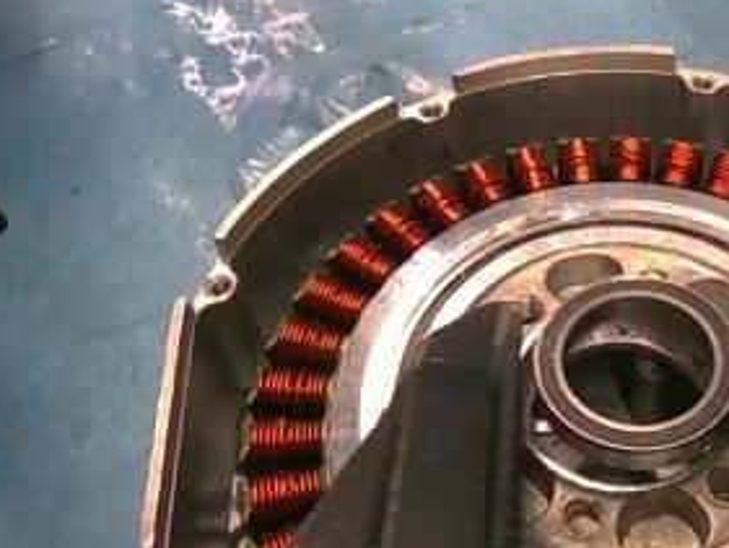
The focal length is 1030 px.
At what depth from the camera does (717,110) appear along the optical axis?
0.383 ft

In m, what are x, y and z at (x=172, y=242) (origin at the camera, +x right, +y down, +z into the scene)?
(-0.029, -0.005, 0.162)

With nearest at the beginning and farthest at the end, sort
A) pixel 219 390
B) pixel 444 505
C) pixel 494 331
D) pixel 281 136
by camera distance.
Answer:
pixel 444 505 → pixel 494 331 → pixel 219 390 → pixel 281 136

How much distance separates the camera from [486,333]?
91mm

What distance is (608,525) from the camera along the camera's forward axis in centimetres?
9.2

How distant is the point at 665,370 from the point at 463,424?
0.114 ft

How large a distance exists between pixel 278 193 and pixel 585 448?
0.045 m

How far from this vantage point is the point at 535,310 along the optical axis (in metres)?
0.106

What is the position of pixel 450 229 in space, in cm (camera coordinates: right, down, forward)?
(1.0, -0.5, 11.4)

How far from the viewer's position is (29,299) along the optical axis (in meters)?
0.159

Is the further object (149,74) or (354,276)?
(149,74)

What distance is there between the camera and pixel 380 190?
0.121 metres

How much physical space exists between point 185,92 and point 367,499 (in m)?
0.122

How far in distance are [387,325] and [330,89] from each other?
0.077m

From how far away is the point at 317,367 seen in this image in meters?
0.112

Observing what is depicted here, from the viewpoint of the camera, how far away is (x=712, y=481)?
9.4 centimetres

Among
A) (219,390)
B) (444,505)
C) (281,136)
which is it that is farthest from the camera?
(281,136)

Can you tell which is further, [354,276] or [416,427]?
[354,276]

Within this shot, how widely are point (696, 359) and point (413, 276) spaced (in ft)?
0.103

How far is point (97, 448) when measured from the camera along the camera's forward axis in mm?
143

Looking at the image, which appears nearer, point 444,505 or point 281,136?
point 444,505

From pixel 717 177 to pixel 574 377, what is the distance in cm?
3.2

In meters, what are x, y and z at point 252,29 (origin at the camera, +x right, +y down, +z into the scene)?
(-0.020, -0.044, 0.187)
